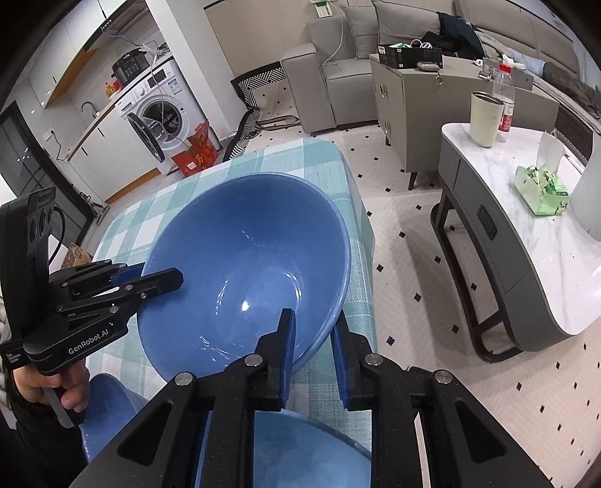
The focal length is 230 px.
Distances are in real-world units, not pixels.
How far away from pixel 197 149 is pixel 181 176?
368 millimetres

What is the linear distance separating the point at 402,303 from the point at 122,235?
789mm

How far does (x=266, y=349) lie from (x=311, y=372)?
0.394ft

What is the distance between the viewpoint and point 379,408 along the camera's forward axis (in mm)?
56

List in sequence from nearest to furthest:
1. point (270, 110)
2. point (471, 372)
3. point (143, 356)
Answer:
point (143, 356), point (471, 372), point (270, 110)

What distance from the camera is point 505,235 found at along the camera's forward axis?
12.78 inches

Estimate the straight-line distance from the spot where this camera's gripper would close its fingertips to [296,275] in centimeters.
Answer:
7.4

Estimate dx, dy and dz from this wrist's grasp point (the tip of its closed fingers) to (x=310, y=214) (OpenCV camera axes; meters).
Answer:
(-0.002, -0.070, 0.036)

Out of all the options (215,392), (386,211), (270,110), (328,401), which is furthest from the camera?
(270,110)

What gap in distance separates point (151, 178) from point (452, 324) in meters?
2.47

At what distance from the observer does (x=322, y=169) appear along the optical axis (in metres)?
0.33

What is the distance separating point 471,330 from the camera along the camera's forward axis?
19.96 inches

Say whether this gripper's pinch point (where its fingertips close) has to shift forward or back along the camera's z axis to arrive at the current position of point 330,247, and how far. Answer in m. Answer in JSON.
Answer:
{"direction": "forward", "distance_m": 0.021}

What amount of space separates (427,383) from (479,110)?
0.58m

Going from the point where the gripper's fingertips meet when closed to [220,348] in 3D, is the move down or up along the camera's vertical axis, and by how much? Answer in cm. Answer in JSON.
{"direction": "down", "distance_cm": 3.7}

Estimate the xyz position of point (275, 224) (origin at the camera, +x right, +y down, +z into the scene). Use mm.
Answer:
(-32, -31, 197)

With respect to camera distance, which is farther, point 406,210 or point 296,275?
point 406,210

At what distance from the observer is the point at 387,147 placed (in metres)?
1.02

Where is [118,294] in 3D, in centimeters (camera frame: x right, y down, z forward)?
(-13.3, 2.4, 11.5)

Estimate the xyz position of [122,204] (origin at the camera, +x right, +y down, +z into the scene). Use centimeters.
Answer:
(-195.7, -57.7, 173.4)

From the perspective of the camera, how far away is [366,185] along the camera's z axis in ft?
3.00

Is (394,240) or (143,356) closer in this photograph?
(143,356)

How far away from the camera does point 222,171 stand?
41.1 cm

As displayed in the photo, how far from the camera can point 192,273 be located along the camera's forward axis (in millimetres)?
191

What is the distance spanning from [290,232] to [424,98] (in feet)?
2.05

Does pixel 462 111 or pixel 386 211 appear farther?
pixel 386 211

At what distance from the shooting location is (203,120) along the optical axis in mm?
1273
